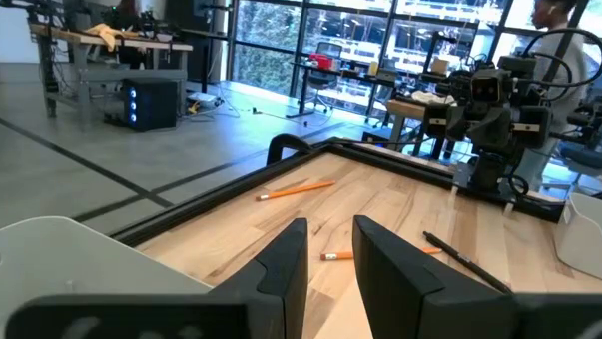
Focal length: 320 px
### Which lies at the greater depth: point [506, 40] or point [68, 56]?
point [506, 40]

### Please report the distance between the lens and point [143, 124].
around 3.11 m

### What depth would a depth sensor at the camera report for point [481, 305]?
around 0.04 m

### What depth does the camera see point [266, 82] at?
around 4.78 m

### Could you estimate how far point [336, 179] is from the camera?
around 0.66 m

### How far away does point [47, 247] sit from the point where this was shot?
around 0.26 m

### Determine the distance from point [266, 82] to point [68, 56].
around 2.48 m

